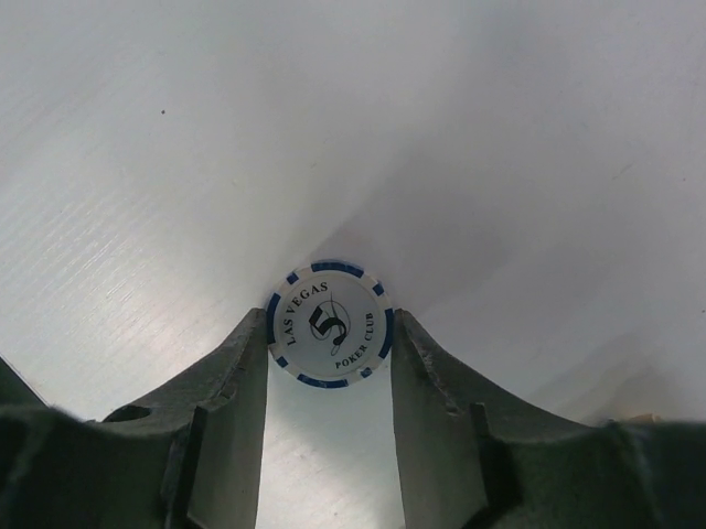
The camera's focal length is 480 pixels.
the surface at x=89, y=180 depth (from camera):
147mm.
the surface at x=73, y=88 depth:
145mm.
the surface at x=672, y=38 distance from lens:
151mm.
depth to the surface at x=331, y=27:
146mm.
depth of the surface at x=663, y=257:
158mm.
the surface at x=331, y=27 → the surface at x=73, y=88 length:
83mm.
